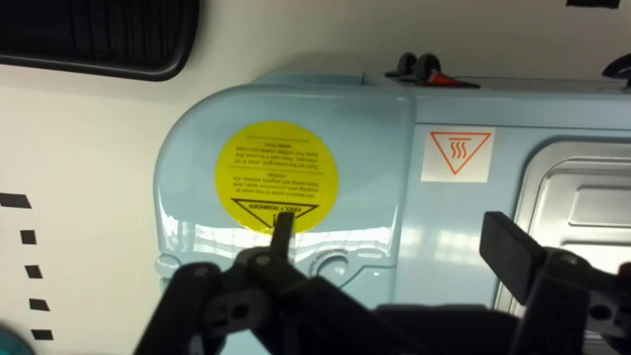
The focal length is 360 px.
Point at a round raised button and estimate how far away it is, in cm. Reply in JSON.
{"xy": [333, 266], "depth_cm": 21.5}
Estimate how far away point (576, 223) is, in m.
0.209
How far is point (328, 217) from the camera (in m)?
0.205
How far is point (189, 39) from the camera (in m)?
0.358
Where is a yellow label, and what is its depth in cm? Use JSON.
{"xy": [276, 173], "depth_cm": 19.8}
